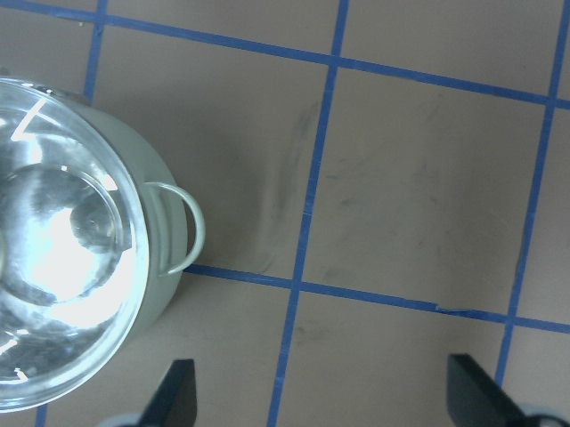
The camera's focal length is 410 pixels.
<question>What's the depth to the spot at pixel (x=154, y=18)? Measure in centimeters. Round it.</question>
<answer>I'd say 42 centimeters.</answer>
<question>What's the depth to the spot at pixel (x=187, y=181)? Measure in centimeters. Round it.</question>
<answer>I'd say 43 centimeters.</answer>
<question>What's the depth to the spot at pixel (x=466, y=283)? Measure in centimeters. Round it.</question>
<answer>I'd say 44 centimeters.</answer>
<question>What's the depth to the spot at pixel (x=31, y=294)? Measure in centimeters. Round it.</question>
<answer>I'd say 37 centimeters.</answer>
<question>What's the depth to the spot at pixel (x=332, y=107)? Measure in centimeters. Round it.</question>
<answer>I'd say 43 centimeters.</answer>
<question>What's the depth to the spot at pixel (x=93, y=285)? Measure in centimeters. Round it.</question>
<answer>I'd say 38 centimeters.</answer>
